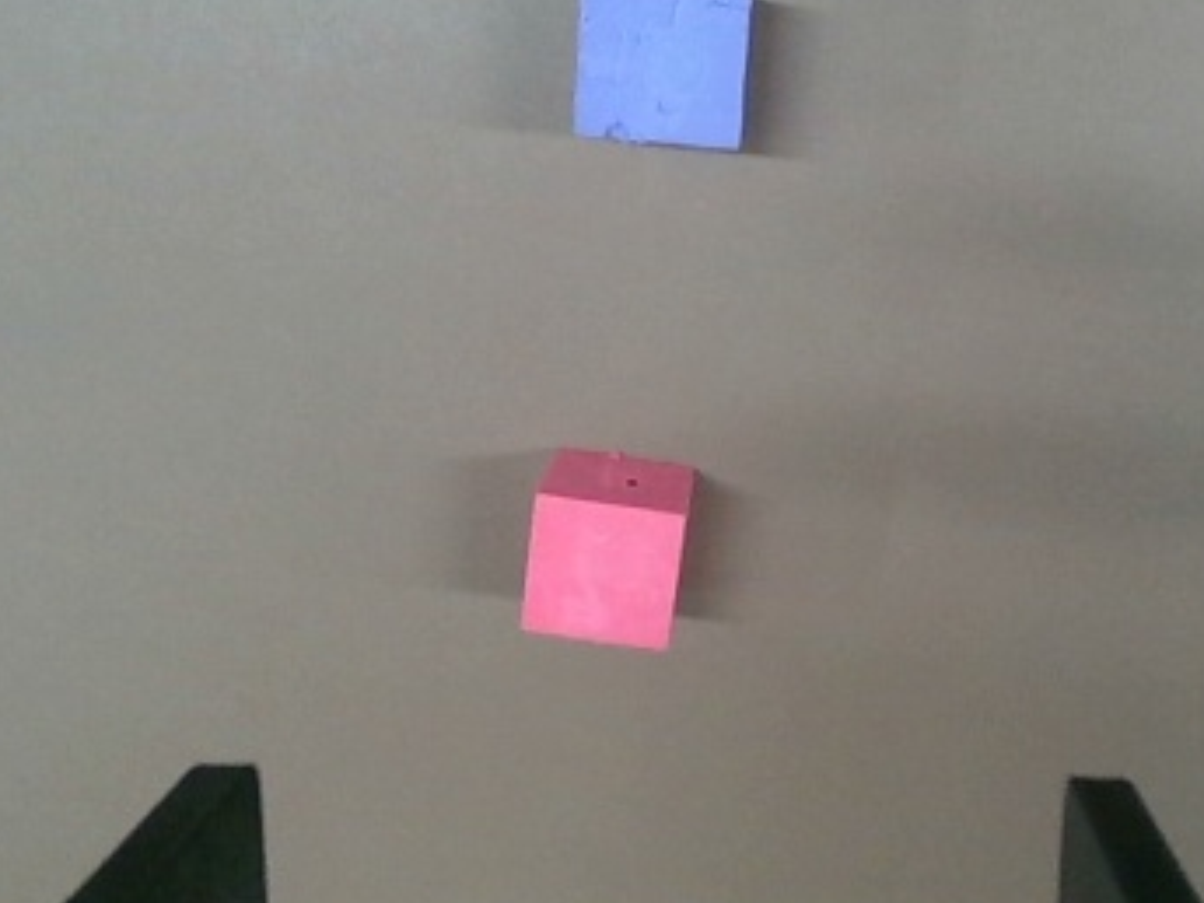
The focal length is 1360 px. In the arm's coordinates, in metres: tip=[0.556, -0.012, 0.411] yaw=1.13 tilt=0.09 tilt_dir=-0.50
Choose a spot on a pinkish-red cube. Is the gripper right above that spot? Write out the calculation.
Pinkish-red cube: at (607, 554)
Going straight down, the gripper lands at: (730, 312)
Error right in the picture ≈ -0.049 m
Error up in the picture ≈ -0.087 m
Picture right, in the arm's axes = (cos(yaw), sin(yaw)) = (cos(1.13), sin(1.13)) = (0.427, 0.904)
Picture up, in the arm's axes = (-sin(yaw), cos(yaw)) = (-0.904, 0.427)
Move = error right × picture right + error up × picture up = -0.049 × (0.427, 0.904) + (-0.087) × (-0.904, 0.427) = (0.058, -0.081) m
Goal = tip + move = (0.556, -0.012) + (0.058, -0.081) = (0.614, -0.093) m
Length of the move = √(0.058² + (-0.081)²) = 0.100 m
Lined up (within 0.02 m)? 0.100 ≥ 0.02, so no
